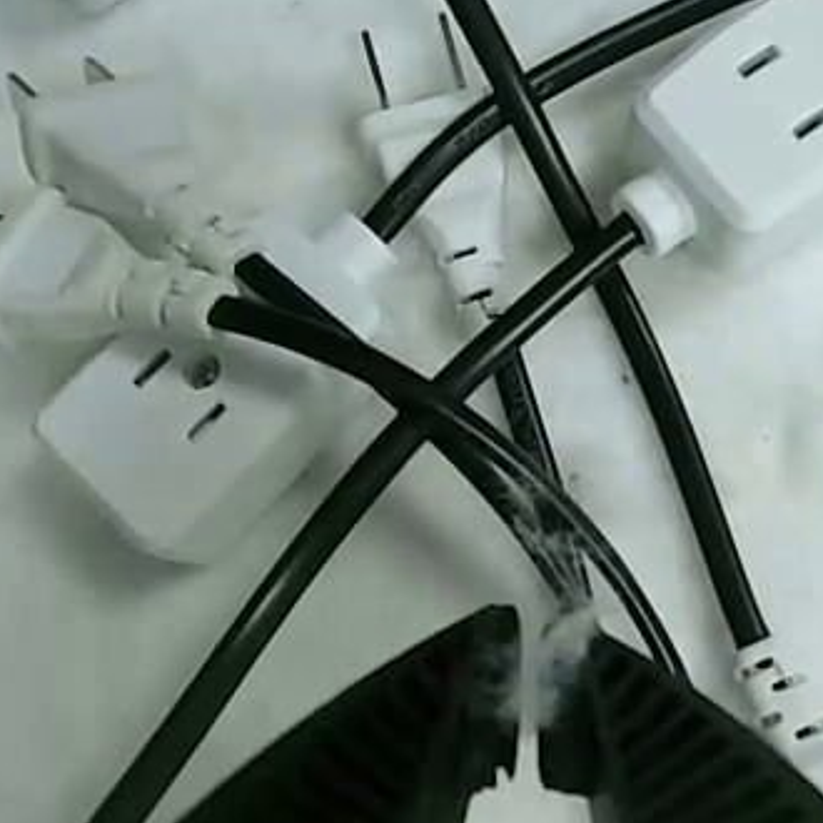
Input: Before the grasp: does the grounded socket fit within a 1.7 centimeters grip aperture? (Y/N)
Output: N
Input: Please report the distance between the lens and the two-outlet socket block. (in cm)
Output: The depth is 16.3 centimeters.
